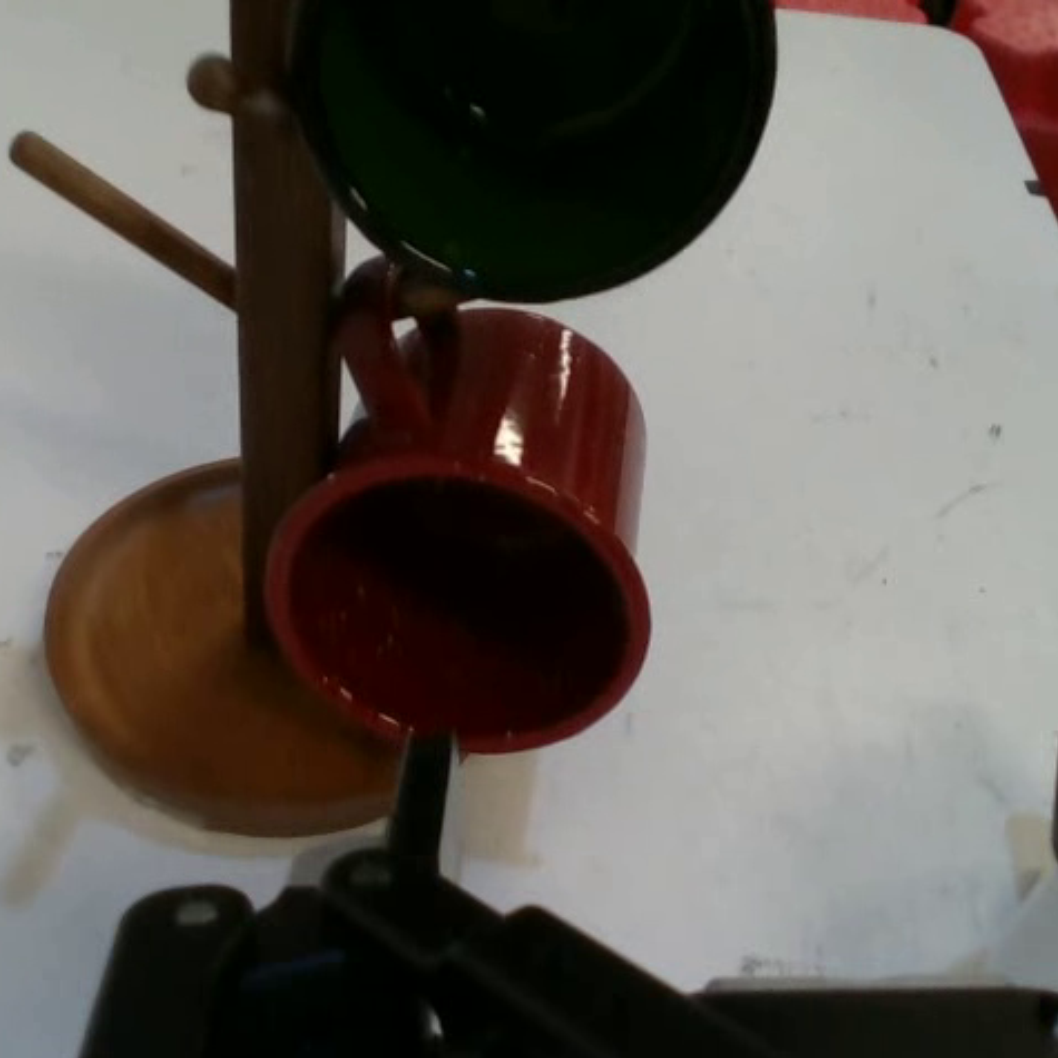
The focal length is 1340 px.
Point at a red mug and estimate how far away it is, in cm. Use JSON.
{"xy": [473, 560], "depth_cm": 43.4}
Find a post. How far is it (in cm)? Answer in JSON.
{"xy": [283, 335], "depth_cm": 33.1}
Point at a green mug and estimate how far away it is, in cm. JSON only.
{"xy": [537, 136], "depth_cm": 33.0}
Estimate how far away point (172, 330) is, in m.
0.557
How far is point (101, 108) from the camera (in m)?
0.680
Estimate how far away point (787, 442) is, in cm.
54.3
